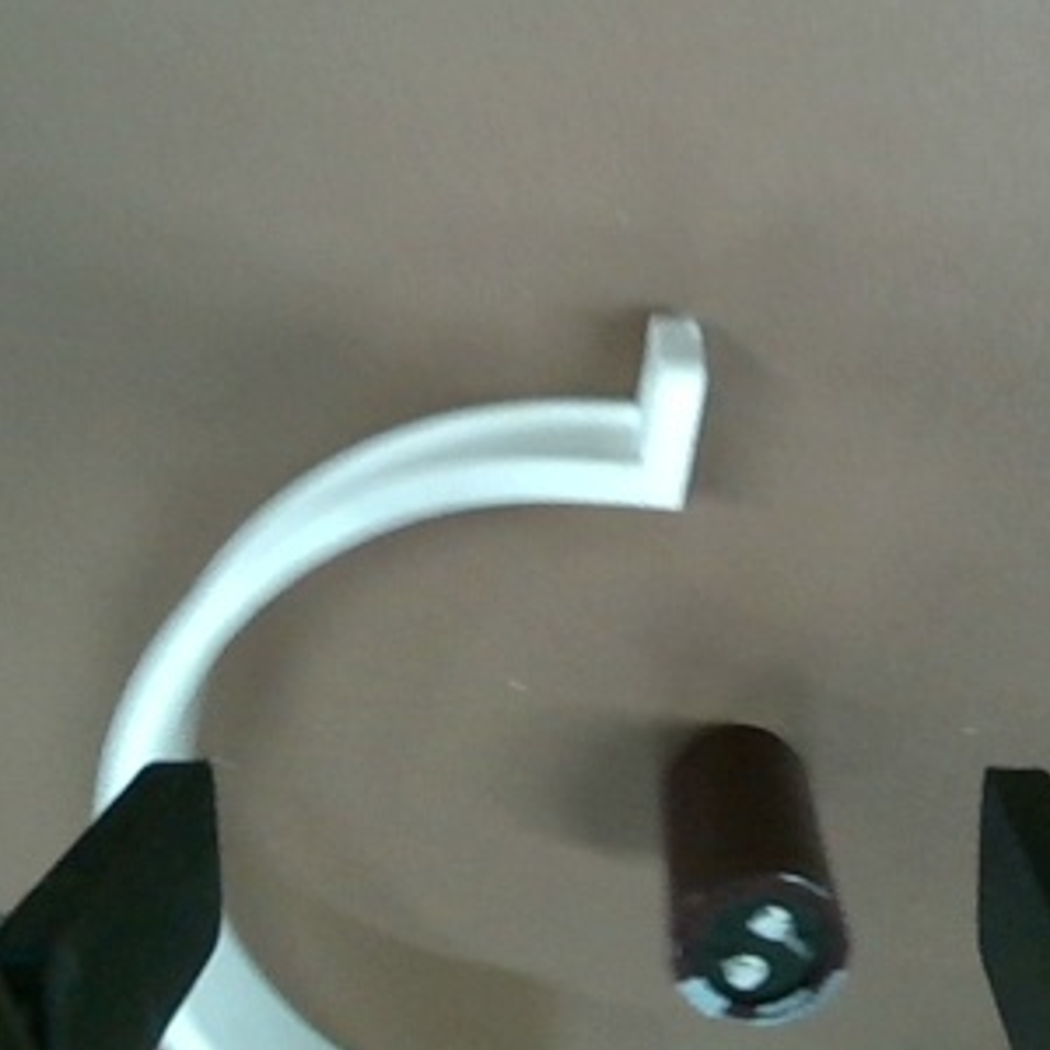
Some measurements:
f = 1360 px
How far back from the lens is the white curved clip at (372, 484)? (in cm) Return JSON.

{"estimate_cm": 21.9}

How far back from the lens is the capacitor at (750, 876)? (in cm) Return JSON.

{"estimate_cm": 21.7}

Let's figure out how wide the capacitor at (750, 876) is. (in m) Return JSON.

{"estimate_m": 0.027}

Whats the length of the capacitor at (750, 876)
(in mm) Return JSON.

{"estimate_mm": 51}

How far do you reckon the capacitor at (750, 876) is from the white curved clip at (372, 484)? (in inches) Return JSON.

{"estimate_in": 3.4}

